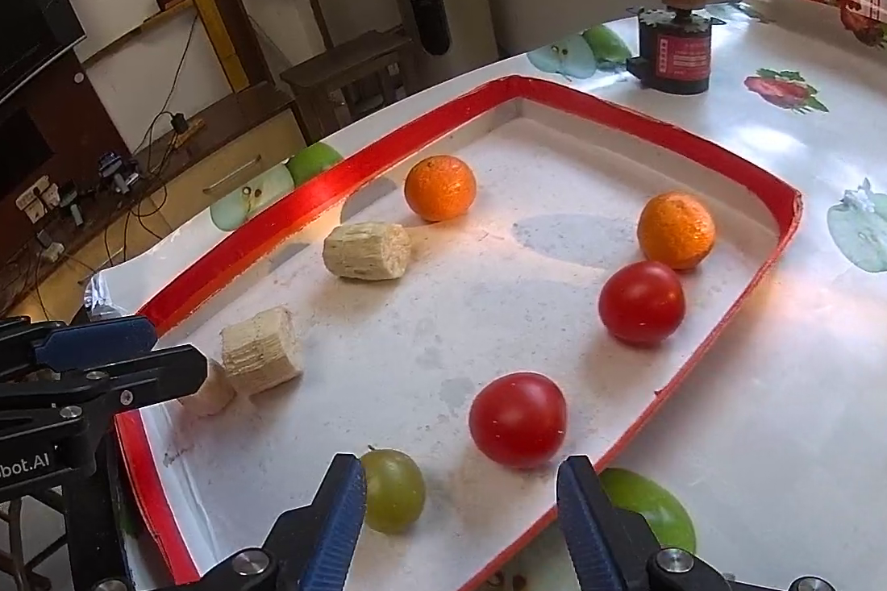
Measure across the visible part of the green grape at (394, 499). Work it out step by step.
Real size: about 2.8 cm
Edges: (392, 449), (397, 535)
Size in pixels = sqrt((397 - 392)^2 + (535 - 449)^2) = 86 px
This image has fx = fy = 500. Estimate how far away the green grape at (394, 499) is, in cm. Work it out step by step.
Depth = focal length * real size / size in pixels = 500 * 2.8 / 86 = 16.3 cm
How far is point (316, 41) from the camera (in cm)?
169.8
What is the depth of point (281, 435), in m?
0.194
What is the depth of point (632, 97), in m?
0.318
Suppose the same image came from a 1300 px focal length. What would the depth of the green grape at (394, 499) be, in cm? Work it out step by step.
Depth = focal length * real size / size in pixels = 1300 * 2.8 / 86 = 42.3 cm
